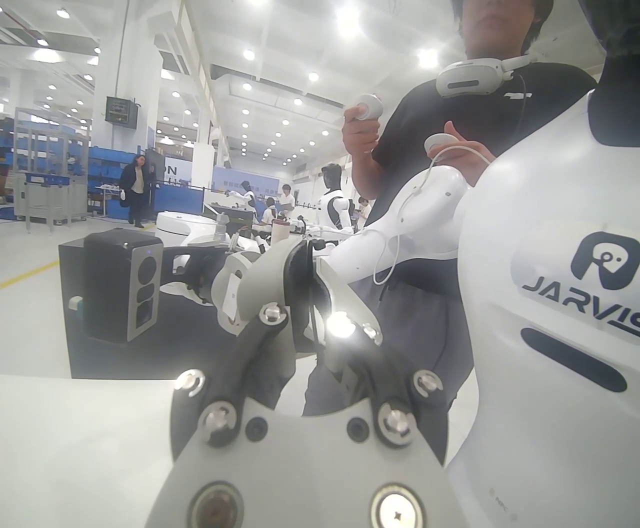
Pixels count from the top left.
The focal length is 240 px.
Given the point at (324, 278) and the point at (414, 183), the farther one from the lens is the point at (414, 183).
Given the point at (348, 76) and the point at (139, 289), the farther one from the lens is the point at (348, 76).
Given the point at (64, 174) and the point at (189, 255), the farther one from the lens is the point at (64, 174).
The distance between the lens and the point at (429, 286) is 55.8 centimeters.
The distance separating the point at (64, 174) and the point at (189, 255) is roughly 599.4 centimeters.
